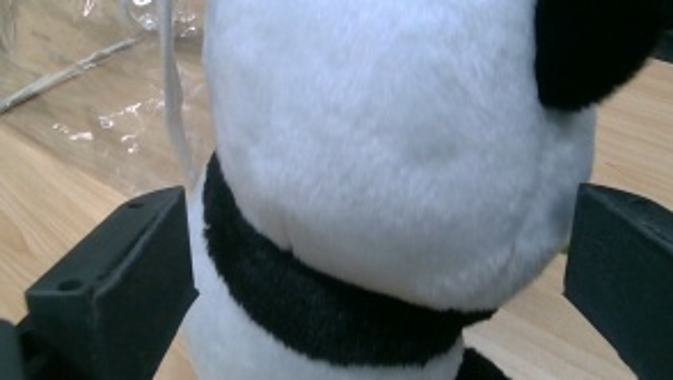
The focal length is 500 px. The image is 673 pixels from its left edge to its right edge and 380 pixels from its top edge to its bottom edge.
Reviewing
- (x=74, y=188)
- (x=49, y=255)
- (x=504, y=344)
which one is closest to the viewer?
(x=504, y=344)

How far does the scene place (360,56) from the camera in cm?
9.8

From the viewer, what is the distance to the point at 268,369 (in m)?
0.151

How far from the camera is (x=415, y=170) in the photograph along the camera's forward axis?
103 mm

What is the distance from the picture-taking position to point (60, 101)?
0.398 m

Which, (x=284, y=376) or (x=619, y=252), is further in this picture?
(x=284, y=376)

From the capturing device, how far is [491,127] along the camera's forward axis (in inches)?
4.01

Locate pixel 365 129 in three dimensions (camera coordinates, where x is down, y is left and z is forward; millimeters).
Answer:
(-12, -6, 102)

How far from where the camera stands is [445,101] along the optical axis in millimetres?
99

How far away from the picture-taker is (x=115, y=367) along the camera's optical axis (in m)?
0.070

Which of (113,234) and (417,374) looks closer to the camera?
(113,234)

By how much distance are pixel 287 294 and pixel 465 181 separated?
0.202 ft

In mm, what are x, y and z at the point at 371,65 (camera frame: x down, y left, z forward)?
(-25, -7, 98)

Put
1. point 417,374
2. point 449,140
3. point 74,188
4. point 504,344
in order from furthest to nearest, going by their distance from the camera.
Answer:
point 74,188 > point 504,344 > point 417,374 > point 449,140

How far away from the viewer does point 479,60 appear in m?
0.098

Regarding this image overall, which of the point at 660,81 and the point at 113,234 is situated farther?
the point at 660,81

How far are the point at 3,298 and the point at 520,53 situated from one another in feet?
0.936

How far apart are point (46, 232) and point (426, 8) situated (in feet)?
0.942

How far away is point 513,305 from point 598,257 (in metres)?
0.194

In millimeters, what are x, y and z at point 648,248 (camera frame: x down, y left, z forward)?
(9, -48, 76)

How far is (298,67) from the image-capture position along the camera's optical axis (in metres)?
0.103

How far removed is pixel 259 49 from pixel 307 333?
0.258ft

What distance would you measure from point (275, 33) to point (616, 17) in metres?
0.068
